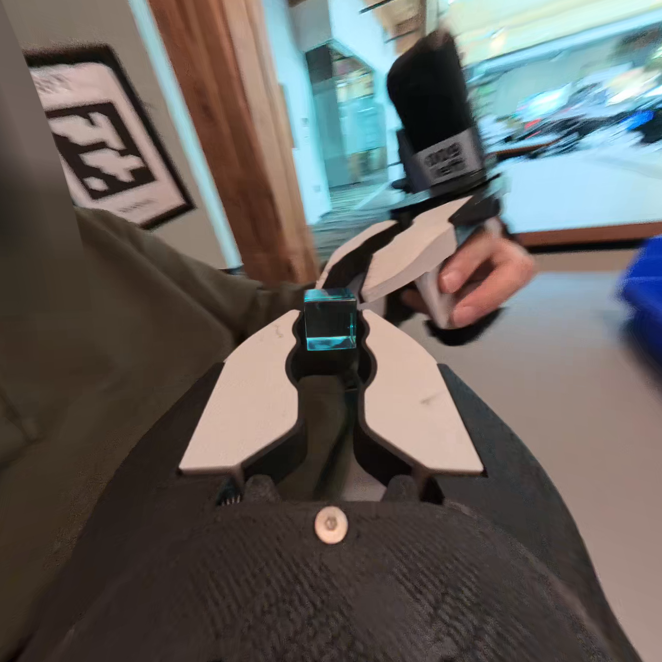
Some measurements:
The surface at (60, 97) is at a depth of 49.8 centimetres.
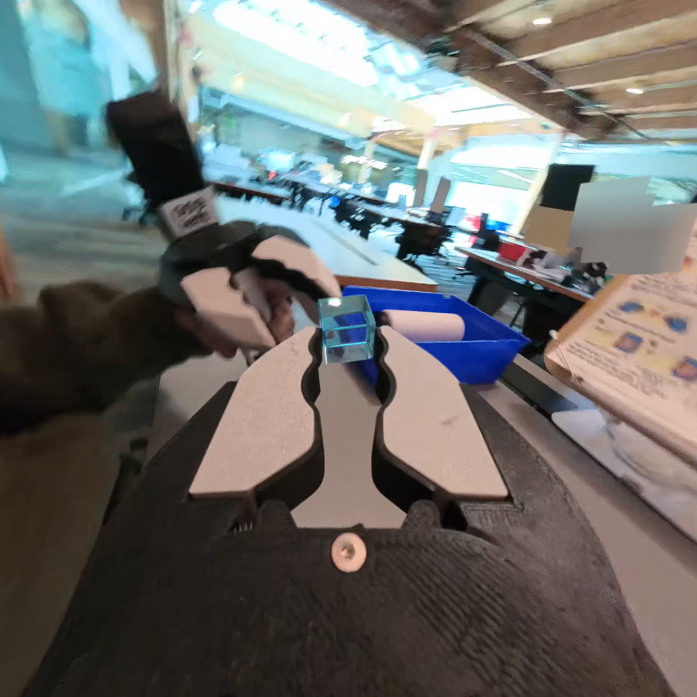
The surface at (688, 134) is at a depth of 486.9 centimetres.
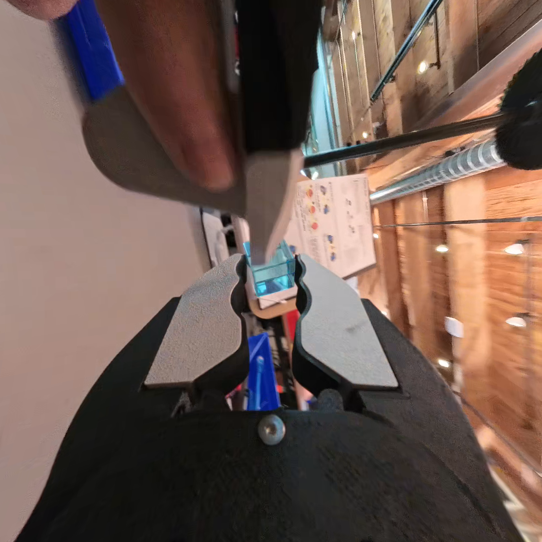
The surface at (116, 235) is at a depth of 27.2 centimetres.
